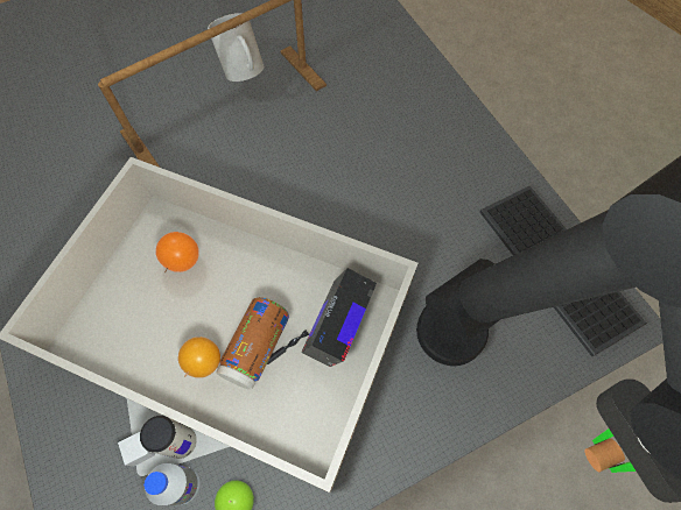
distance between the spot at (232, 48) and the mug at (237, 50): 0.011 m
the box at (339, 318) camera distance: 0.863 m
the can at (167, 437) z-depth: 0.740 m
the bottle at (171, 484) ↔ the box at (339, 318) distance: 0.361 m
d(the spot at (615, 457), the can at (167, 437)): 0.638 m
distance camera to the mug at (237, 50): 1.065 m
